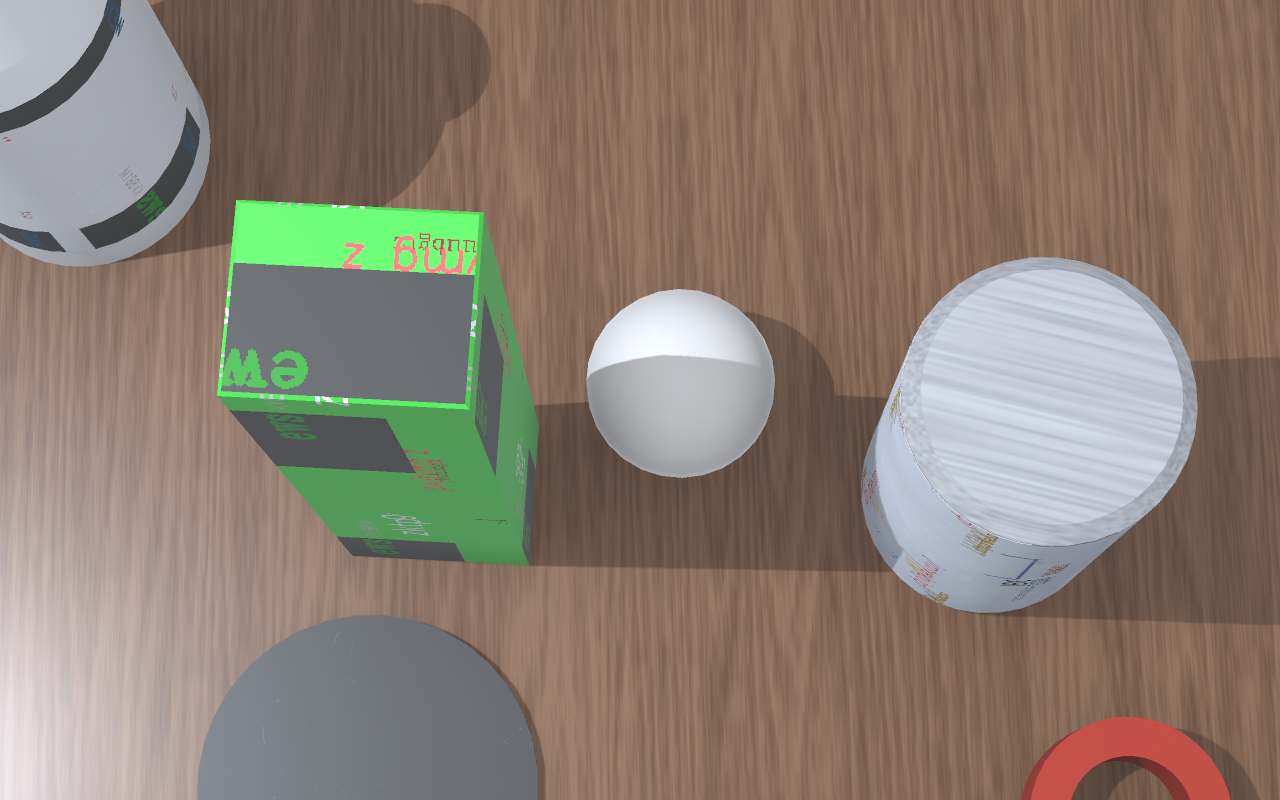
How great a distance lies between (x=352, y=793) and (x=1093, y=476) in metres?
0.221

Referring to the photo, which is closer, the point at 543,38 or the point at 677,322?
the point at 677,322

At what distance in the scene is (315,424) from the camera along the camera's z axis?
474mm

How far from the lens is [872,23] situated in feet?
2.224

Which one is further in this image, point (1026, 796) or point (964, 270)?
point (964, 270)

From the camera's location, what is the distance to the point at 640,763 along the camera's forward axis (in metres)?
0.634

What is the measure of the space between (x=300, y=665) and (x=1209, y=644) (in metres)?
0.243

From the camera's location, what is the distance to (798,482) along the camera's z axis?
64.9cm

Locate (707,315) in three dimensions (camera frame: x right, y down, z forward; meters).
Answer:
(0.017, -0.022, 0.614)

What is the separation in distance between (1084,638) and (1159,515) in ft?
0.130

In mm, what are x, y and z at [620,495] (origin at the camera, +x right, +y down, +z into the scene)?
(-5, 26, 649)

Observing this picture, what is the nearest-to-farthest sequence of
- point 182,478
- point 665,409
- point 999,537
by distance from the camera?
1. point 999,537
2. point 665,409
3. point 182,478

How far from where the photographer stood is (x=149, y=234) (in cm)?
65.8

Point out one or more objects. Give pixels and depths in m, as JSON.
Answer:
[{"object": "box", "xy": [384, 376], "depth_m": 0.452}]

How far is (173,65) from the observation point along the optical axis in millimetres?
624

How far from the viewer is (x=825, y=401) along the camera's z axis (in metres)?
0.654

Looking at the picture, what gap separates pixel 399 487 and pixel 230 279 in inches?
3.74

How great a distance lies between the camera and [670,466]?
0.619 m
